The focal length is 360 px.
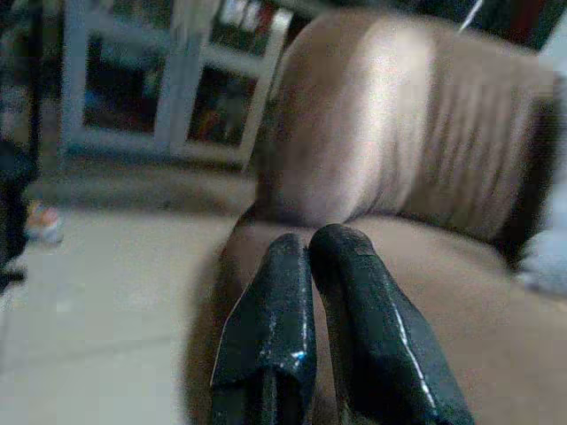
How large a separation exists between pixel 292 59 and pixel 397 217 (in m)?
0.368

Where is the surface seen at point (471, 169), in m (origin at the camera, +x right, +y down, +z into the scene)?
(0.350, -0.082, 0.676)

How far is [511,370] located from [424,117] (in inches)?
17.53

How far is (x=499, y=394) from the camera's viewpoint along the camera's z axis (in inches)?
12.27

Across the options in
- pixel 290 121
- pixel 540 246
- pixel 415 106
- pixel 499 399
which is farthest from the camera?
pixel 415 106

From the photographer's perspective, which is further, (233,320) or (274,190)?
(274,190)

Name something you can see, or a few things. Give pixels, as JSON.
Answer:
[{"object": "pale cabinet", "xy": [142, 80]}]

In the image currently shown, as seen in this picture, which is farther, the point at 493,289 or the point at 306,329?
the point at 493,289

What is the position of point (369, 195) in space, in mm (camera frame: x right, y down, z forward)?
(140, -30, 608)

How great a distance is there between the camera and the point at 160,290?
2.750 ft

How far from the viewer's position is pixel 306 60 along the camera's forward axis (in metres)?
0.463

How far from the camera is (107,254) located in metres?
0.882

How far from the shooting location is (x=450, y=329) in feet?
1.190

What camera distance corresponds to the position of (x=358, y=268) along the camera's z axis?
0.072m

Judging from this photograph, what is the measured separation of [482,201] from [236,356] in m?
0.737

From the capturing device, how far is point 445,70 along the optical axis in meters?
0.659

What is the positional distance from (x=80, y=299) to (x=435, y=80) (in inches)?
32.90

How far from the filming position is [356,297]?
65mm
